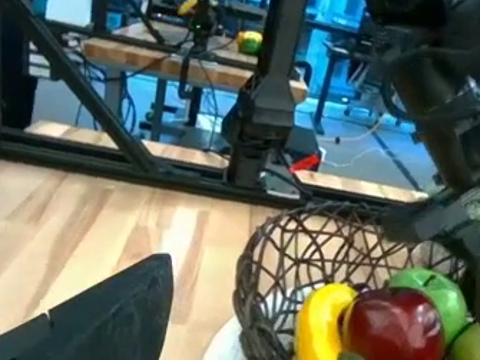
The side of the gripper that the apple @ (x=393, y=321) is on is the right.
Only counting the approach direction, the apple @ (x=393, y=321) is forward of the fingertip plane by 7.6 inches.
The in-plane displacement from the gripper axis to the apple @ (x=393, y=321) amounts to 2.6 inches right and 5.8 inches down.
